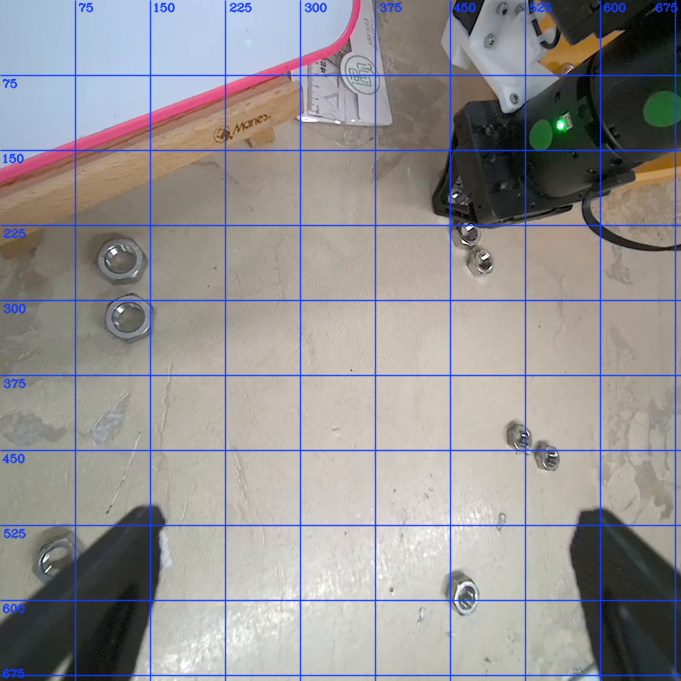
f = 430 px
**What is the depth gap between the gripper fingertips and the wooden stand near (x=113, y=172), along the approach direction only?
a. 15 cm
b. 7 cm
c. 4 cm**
a

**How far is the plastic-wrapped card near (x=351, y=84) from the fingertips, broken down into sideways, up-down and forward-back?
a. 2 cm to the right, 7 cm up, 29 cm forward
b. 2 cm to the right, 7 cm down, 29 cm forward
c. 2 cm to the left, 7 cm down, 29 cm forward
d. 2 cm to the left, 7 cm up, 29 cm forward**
d

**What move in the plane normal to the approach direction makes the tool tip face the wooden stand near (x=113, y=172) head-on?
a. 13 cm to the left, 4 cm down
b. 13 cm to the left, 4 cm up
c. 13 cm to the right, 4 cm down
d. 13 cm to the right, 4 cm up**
b

